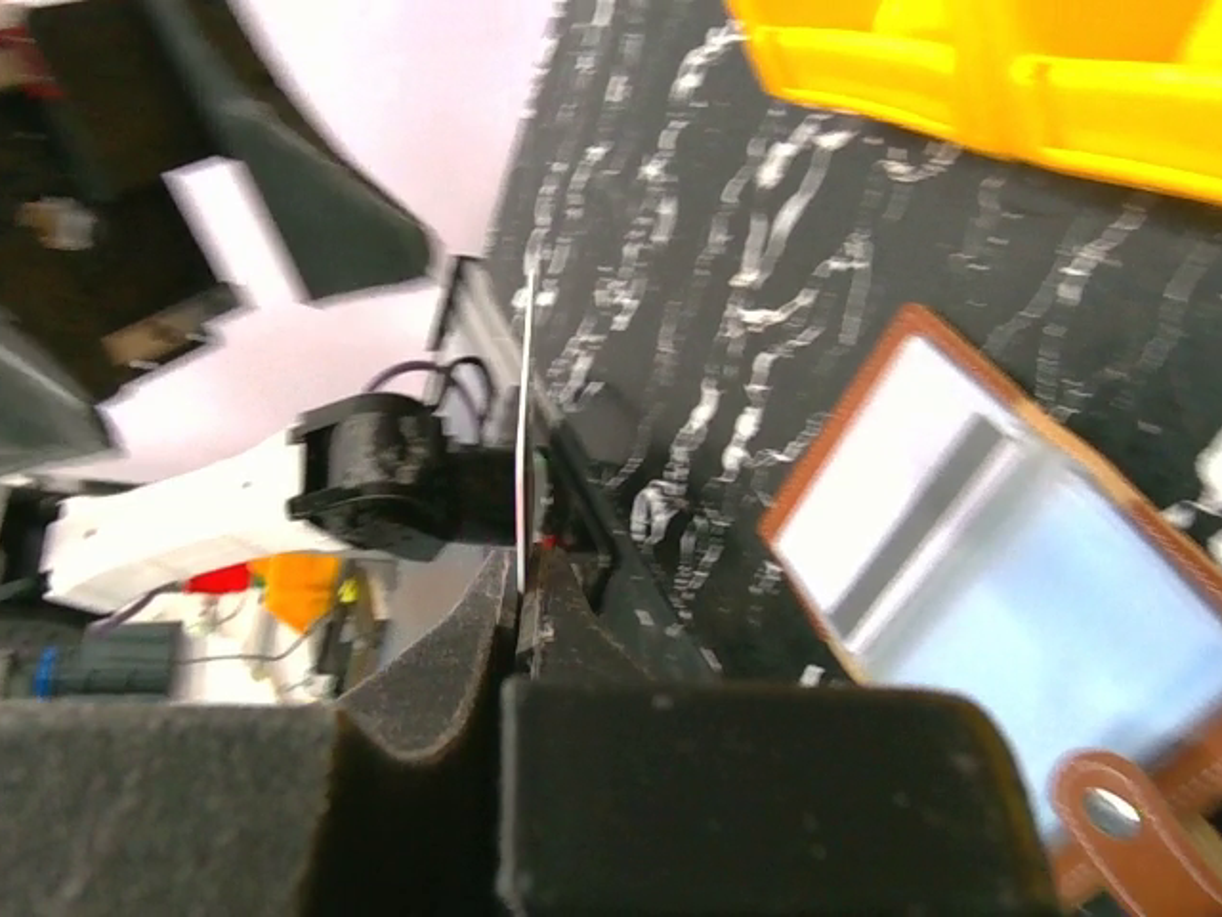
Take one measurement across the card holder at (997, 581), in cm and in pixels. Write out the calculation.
Actual span ≈ 15.4 cm
Opposite edges: (819, 437), (1220, 805)
Span in the image = √((1220 − 819)² + (805 − 437)²) = 544 px
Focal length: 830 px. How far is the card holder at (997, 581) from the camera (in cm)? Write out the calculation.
Depth = focal length × actual span ÷ span in the image = 830 × 15.4 ÷ 544 = 23.5 cm
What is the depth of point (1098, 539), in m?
0.20
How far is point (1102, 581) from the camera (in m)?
0.20
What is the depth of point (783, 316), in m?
0.34
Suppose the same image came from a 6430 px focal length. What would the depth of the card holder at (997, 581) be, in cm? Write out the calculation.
Depth = focal length × actual span ÷ span in the image = 6430 × 15.4 ÷ 544 = 182.0 cm
